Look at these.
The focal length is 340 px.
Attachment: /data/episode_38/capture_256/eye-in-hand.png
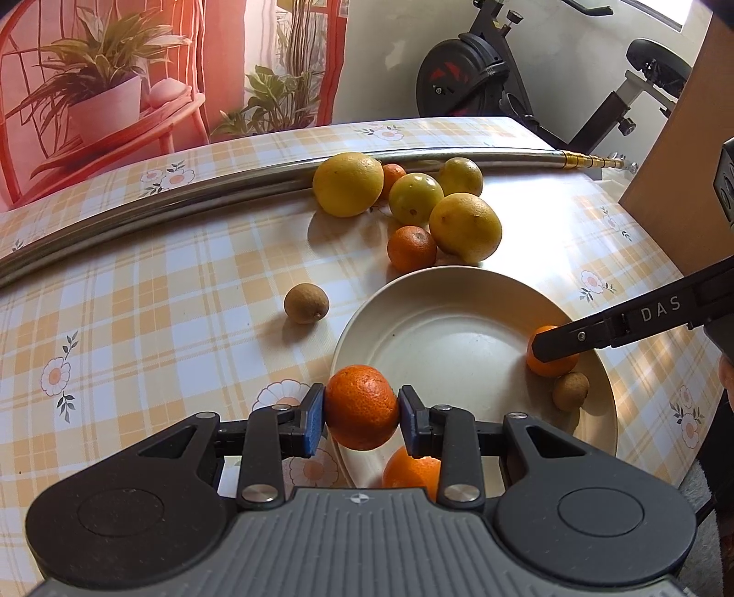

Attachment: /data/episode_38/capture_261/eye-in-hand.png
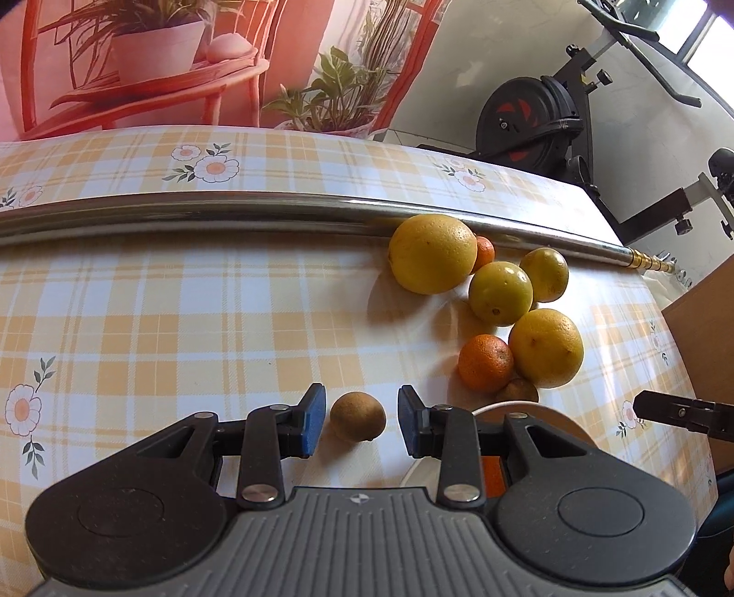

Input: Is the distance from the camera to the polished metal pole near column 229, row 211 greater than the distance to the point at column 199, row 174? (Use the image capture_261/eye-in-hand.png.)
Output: no
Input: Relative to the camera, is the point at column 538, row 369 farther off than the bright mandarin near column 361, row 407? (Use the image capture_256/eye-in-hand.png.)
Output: yes
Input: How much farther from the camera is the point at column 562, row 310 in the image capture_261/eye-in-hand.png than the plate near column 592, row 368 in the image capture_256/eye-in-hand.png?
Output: 83 mm
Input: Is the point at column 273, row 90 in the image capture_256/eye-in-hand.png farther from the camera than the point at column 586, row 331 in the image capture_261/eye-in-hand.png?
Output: yes
